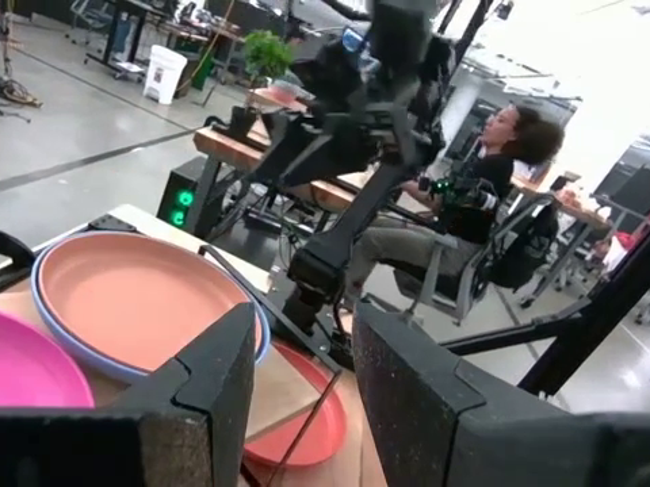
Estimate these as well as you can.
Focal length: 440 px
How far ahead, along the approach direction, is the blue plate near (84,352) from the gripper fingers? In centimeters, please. 15.0 cm
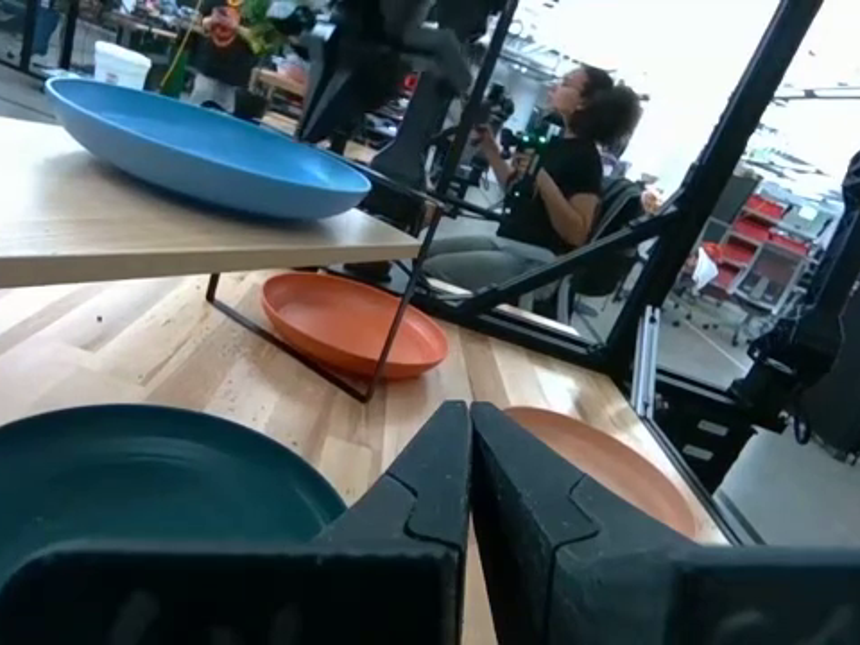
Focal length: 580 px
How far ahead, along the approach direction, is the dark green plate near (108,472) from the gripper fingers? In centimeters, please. 15.8 cm
